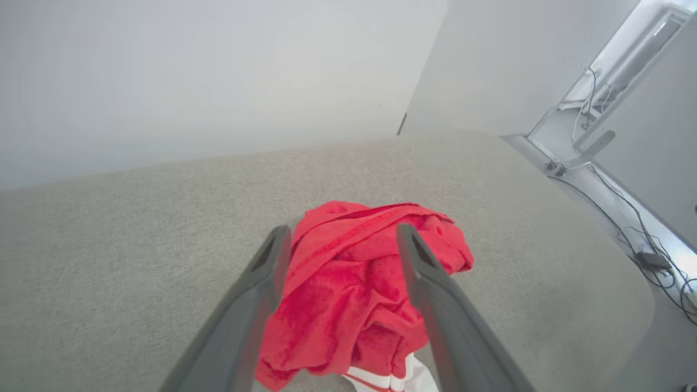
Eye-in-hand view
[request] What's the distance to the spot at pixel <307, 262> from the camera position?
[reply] around 22.1 centimetres
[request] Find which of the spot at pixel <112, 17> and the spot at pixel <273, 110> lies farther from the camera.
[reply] the spot at pixel <273, 110>
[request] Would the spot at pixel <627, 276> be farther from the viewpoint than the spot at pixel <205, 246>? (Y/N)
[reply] Y
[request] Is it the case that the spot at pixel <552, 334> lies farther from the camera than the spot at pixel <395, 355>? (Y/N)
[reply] Y
